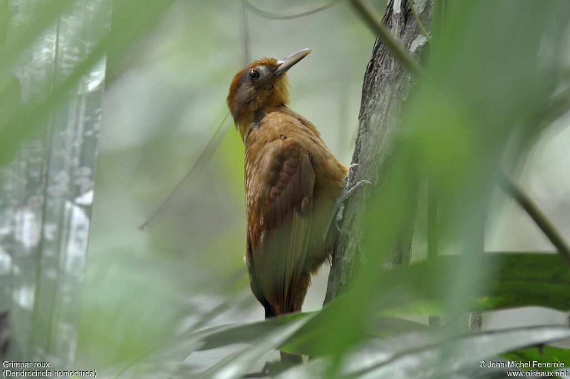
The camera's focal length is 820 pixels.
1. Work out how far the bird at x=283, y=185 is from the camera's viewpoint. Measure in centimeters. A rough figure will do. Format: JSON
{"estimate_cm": 49}
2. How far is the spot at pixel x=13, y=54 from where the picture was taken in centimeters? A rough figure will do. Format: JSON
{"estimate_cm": 21}
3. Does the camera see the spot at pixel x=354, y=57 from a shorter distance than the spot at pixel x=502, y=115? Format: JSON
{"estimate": false}
